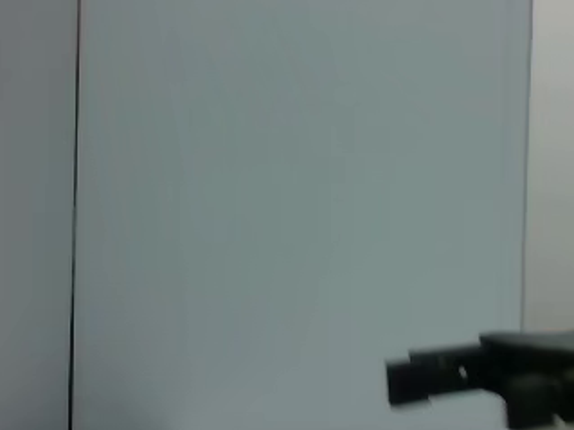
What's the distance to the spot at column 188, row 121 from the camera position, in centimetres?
approximately 93.2 centimetres
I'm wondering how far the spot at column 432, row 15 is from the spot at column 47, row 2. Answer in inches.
approximately 12.2 inches
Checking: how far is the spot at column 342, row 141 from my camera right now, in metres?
approximately 0.893 metres
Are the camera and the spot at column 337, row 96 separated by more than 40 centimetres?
yes
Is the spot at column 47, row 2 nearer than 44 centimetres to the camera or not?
no
